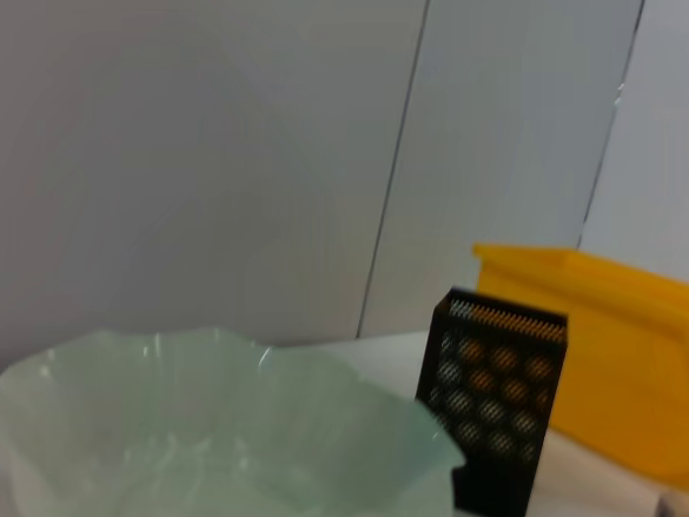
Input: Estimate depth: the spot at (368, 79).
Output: 23.1 inches.
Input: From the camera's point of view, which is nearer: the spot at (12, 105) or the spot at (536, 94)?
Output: The spot at (12, 105).
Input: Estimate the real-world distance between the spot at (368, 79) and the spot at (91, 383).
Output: 13.1 inches.
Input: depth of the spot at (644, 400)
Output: 19.1 inches.
